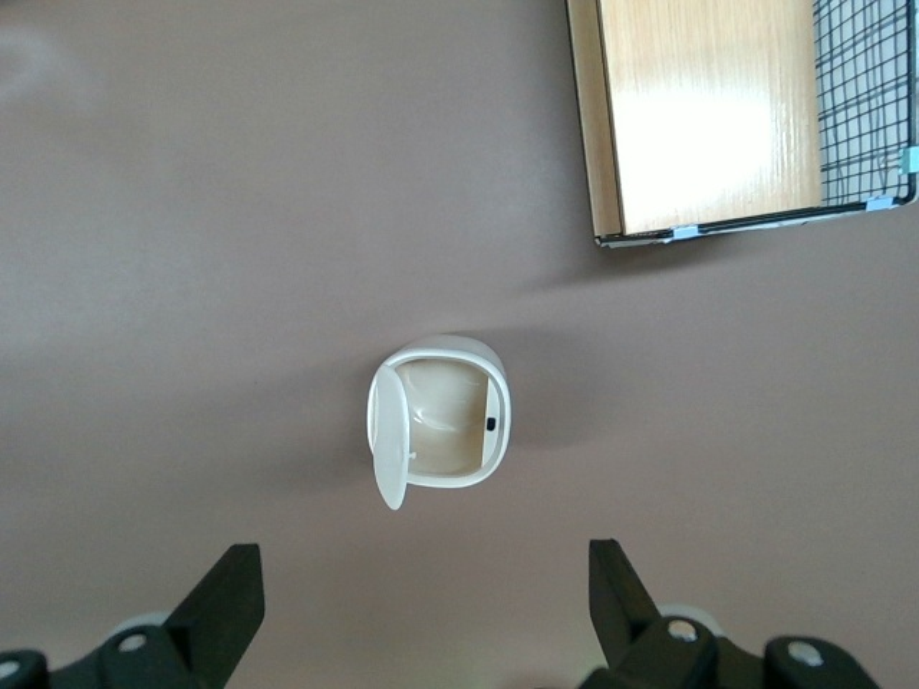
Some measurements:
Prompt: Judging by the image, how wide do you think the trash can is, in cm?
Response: Roughly 14.3 cm.

